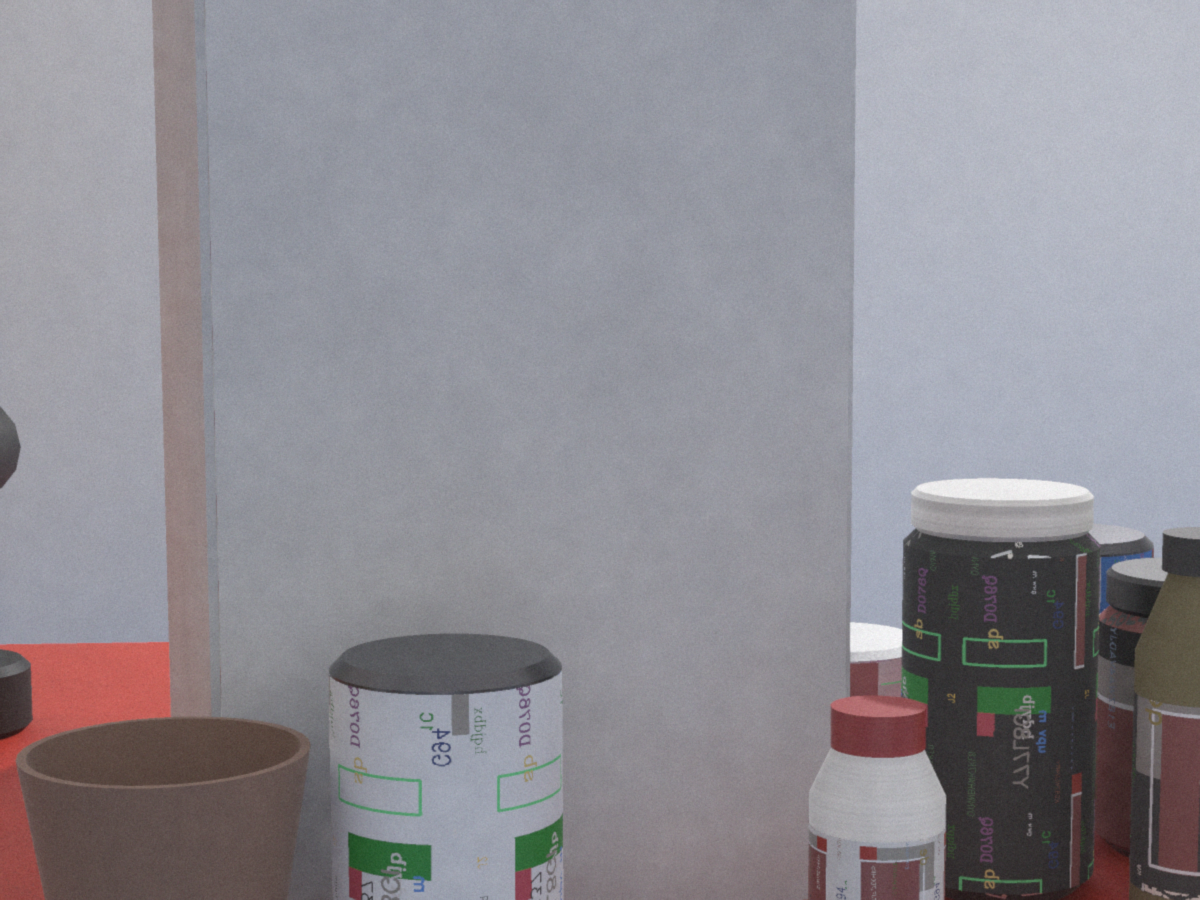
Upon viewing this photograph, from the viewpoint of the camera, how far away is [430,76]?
712mm

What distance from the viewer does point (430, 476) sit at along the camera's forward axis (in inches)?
28.57

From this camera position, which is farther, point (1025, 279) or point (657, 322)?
point (1025, 279)

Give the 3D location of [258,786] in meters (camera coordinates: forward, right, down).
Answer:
(0.642, -0.103, 0.101)

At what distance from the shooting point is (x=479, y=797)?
0.649 metres

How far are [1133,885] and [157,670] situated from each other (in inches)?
23.97

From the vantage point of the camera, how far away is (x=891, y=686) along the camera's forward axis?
105.2 cm

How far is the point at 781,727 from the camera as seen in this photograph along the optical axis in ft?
2.525

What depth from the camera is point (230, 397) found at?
705 mm

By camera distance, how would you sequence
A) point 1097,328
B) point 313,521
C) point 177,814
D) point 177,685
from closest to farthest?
point 177,814 < point 313,521 < point 177,685 < point 1097,328

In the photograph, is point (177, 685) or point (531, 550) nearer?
point (531, 550)

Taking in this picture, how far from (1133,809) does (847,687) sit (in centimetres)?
10.9

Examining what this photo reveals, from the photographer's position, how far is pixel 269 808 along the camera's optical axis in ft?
2.125

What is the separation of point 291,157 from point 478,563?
151mm

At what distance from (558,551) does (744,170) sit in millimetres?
148

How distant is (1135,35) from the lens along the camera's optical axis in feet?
13.108

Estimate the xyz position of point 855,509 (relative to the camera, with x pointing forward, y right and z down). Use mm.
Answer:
(4215, 504, 117)
